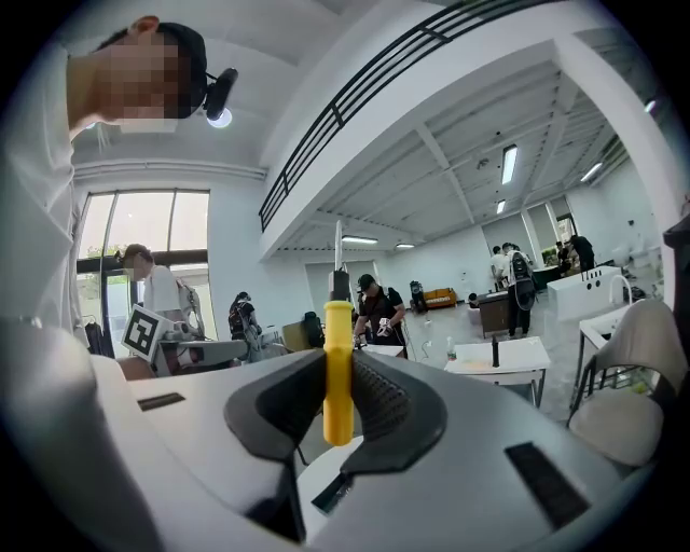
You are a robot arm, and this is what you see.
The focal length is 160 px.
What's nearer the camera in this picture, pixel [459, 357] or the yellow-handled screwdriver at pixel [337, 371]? yellow-handled screwdriver at pixel [337, 371]
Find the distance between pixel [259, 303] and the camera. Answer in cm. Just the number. 357
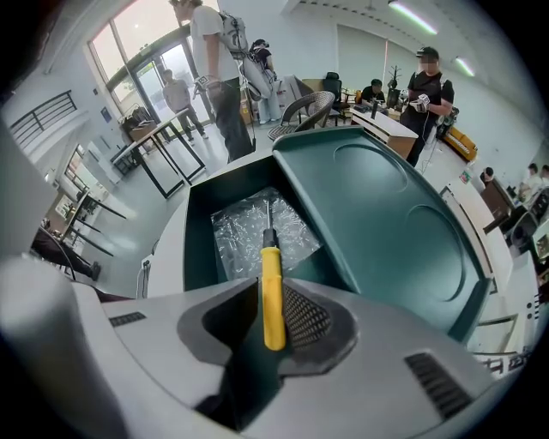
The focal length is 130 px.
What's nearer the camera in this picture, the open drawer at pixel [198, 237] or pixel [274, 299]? pixel [274, 299]
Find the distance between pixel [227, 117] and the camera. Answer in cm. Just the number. 90
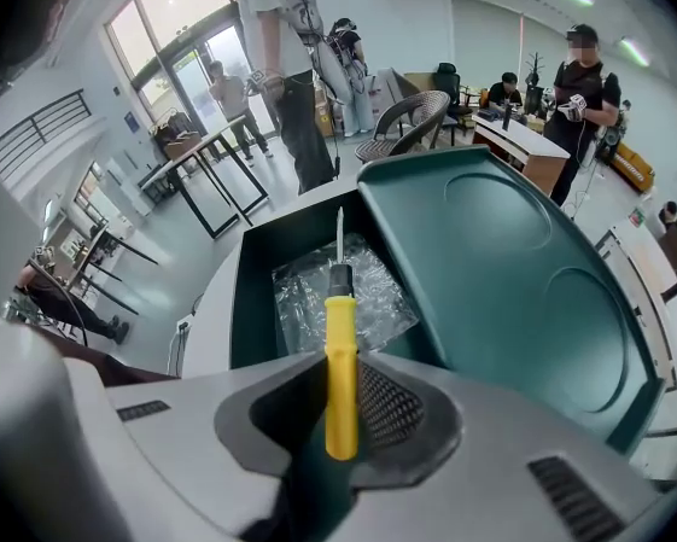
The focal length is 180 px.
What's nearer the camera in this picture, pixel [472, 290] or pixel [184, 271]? pixel [472, 290]
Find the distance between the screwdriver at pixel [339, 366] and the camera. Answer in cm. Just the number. 9
